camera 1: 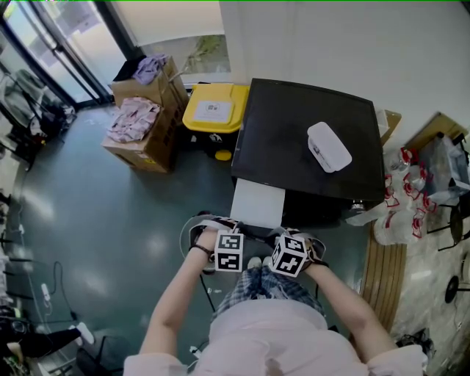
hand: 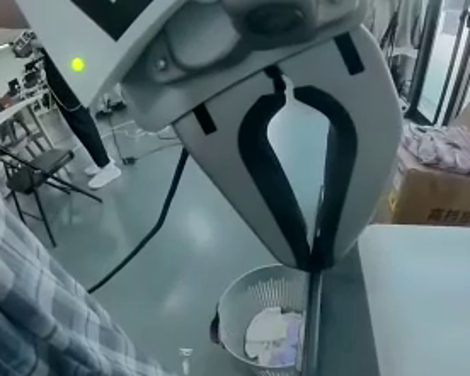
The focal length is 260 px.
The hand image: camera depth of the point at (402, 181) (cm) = 90.0
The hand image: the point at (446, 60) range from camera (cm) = 183.2
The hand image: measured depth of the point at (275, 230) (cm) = 13.1
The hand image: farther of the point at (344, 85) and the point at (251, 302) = point at (251, 302)
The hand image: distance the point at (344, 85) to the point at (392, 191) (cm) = 112.6
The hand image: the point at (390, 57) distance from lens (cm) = 239.7
